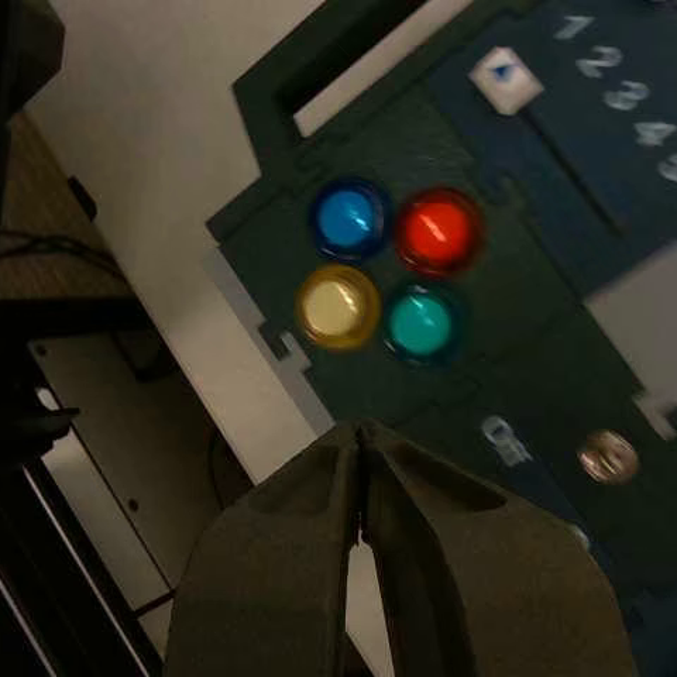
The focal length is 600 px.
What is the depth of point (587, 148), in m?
0.202
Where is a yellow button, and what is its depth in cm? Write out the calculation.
Location: (337, 295)
Opposite edges: (339, 265), (339, 347)
Size in the image = 347 − 265 = 82 px
Physical size ≈ 3.1 cm
Distance from the camera = focal length × physical size / size in the image = 600 × 3.1 / 82 = 22.7 cm
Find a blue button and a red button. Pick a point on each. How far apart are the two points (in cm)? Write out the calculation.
Blue button: pixel (350, 212), depth ≈ 21.9 cm
Red button: pixel (440, 215), depth ≈ 21.0 cm
Difference across the image ≈ 3.1 cm
Depth difference = 21.9 − 21.0 = 0.9 cm
Straight-line distance = √(difference across the image² + depth difference²) = √(3.1² + 0.9²) = 3.2 cm
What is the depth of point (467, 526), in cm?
8.2
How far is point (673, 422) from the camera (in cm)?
20.3
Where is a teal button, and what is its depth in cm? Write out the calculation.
Location: (421, 316)
Opposite edges: (421, 292), (421, 357)
Size in the image = 357 − 292 = 65 px
Physical size ≈ 2.3 cm
Distance from the camera = focal length × physical size / size in the image = 600 × 2.3 / 65 = 21.2 cm
